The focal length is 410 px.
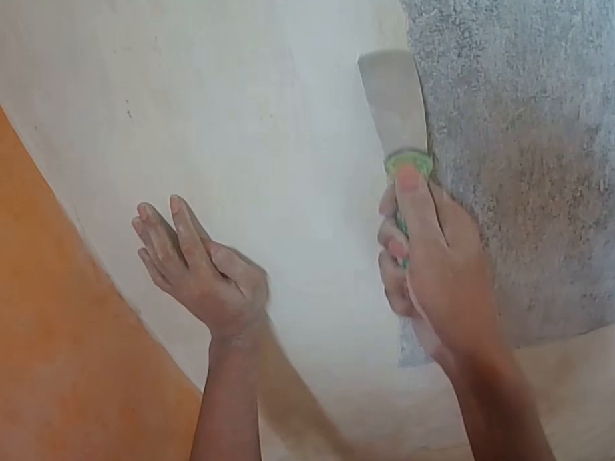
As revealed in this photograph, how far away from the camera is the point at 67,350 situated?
31.0 cm

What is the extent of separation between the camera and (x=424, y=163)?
0.885ft

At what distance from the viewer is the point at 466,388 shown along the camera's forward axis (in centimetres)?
24.0

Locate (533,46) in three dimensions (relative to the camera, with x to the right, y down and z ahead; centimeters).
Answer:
(17.9, -15.1, 26.6)

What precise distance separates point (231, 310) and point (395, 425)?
45.2 centimetres

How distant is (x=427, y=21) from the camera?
262mm

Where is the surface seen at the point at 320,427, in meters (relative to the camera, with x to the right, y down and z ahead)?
(0.027, 0.342, 0.657)

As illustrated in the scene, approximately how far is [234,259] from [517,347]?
41.4 cm

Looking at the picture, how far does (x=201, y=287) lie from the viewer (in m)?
0.371

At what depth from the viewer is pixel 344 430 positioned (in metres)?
0.660

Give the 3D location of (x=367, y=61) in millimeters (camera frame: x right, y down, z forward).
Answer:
(44, -124, 279)

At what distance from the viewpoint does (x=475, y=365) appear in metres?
0.226

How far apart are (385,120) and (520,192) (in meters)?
0.168

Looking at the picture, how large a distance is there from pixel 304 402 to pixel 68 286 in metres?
0.406

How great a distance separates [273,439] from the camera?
2.234 ft

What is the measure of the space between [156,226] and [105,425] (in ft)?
0.678

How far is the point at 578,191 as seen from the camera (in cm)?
34.8
